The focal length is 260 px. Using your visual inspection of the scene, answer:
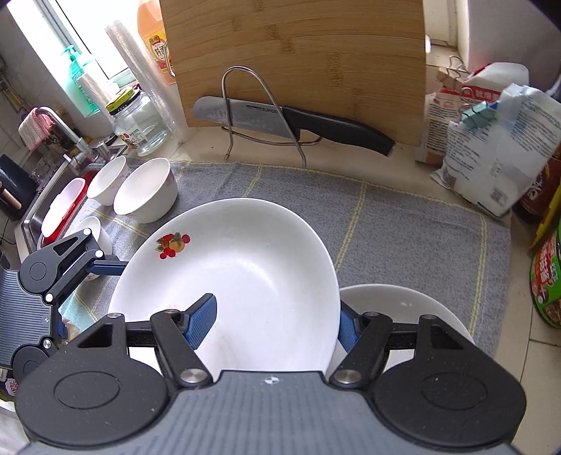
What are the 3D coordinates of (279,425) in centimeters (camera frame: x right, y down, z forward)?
(0.1, 3.6, 4.2)

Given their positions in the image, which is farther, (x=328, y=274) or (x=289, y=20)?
(x=289, y=20)

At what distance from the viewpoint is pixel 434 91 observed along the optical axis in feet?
0.729

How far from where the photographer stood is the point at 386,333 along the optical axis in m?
0.078

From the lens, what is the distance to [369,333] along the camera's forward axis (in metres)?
0.079

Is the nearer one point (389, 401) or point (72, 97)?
point (389, 401)

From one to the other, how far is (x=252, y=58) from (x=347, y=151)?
176mm

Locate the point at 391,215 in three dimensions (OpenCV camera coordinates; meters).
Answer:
(0.128, -0.026, 0.260)

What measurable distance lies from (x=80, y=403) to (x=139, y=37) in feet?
1.646

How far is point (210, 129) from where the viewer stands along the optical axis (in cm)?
48.5

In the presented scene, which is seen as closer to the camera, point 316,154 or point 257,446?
point 257,446

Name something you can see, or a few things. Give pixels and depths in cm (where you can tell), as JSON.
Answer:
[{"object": "grey checked cloth mat", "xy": [403, 217], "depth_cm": 25.3}, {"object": "table", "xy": [516, 315]}, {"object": "black handle", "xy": [291, 121], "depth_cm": 28.2}]

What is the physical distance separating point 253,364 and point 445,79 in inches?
12.80

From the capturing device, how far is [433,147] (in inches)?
9.93

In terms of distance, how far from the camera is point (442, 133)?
0.759ft

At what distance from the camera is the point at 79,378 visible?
0.045m

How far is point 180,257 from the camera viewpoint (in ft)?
0.638

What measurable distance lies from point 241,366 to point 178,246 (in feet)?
0.340
